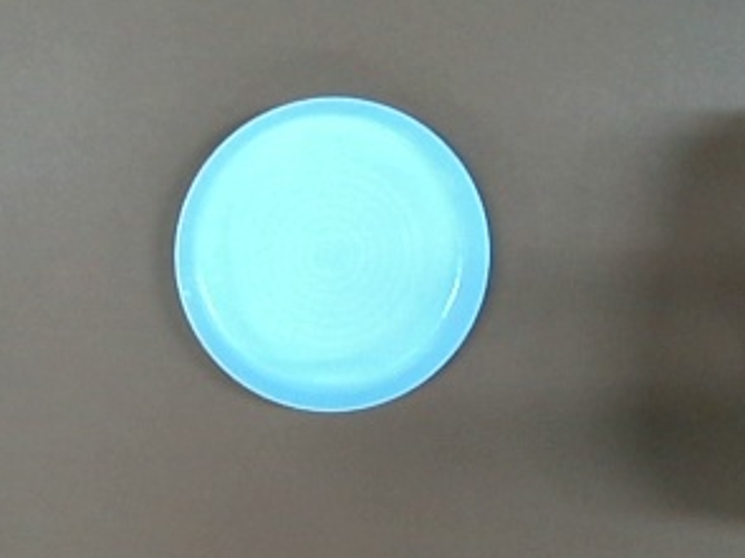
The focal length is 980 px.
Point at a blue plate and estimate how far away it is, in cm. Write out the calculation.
Position in the image: (332, 231)
Edge pixels: (175, 255), (488, 255)
Apparent size = 488 - 175 = 313 px
Actual size ≈ 18.6 cm
Distance = focal length * actual size / apparent size = 980 * 18.6 / 313 = 58.2 cm
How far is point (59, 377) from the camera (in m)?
0.60
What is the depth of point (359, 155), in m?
0.58
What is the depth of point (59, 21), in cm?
57.5
